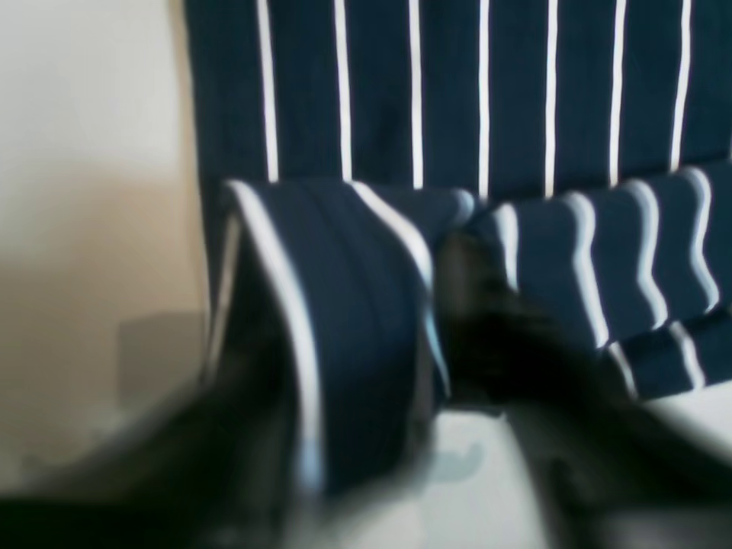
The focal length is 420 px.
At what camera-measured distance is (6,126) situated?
159 millimetres

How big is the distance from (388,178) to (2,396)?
0.162 metres

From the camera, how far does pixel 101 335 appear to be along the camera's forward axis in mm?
164

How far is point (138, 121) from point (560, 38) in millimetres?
154

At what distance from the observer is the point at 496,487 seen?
0.164 m

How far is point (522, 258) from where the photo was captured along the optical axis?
13.6 centimetres

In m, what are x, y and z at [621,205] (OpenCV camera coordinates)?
(0.090, -0.025, 0.136)

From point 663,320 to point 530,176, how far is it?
0.241 feet

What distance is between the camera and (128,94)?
6.14 inches

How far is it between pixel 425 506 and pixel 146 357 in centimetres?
12.2

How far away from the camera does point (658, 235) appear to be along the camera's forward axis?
137mm

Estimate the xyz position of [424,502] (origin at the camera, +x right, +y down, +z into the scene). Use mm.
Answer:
(24, 92, 164)

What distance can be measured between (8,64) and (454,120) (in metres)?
0.154

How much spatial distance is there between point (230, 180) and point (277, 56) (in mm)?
47

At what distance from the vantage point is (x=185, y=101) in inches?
6.12

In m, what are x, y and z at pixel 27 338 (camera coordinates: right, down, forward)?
(-0.121, 0.023, 0.166)

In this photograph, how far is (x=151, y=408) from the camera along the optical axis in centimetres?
16.5

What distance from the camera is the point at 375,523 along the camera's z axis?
0.160m
